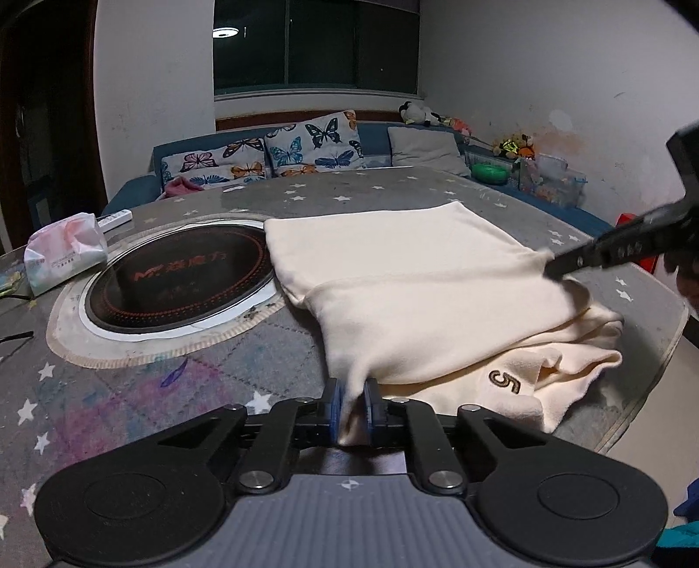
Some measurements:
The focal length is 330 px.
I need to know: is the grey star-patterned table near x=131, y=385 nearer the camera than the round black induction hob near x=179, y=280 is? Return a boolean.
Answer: True
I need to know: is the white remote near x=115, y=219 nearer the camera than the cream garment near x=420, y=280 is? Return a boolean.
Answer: False
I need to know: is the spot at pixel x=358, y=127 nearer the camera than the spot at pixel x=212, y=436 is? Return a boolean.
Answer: False
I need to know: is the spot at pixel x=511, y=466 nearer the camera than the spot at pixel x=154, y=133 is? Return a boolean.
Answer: True
